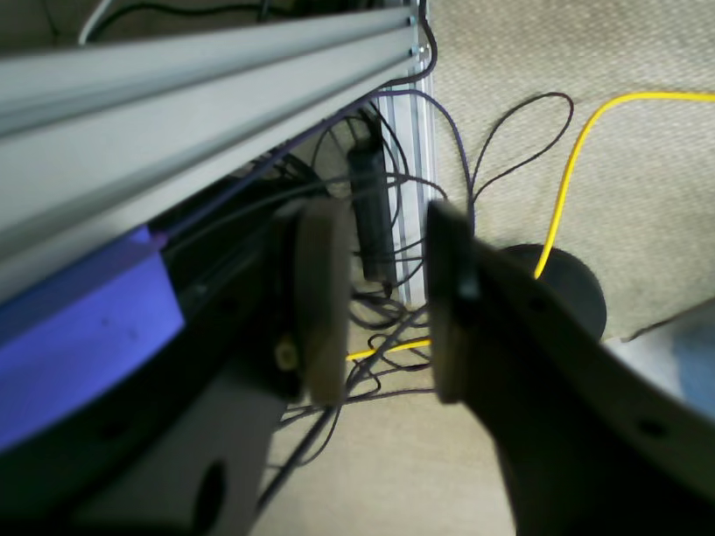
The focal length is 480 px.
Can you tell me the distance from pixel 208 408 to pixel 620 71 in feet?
1.973

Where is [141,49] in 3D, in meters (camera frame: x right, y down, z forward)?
(-0.077, -0.078, 0.173)

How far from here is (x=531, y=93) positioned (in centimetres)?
56.0

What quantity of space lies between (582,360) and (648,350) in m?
0.722

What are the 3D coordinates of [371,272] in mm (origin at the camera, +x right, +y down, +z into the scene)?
(22, 6, 724)

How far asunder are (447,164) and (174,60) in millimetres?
492

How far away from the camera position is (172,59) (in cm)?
18.7

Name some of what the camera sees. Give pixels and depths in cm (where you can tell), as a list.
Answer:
- yellow cable (587,128)
- aluminium rail (85,109): 15.5 cm

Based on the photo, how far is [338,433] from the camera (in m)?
1.050

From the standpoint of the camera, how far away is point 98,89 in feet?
0.520

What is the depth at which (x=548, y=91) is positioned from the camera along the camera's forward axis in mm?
554

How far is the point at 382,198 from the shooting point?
659 mm

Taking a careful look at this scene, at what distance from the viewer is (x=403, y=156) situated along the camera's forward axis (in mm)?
640

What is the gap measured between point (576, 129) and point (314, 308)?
574 mm

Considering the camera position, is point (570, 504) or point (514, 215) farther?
point (514, 215)

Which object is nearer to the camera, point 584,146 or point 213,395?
point 213,395

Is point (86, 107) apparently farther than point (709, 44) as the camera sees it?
No

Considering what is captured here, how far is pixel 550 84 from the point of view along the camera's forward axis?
549 mm
